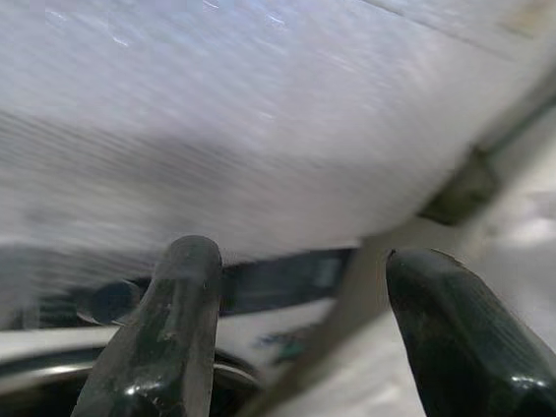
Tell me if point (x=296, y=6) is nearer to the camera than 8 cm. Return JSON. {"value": false}
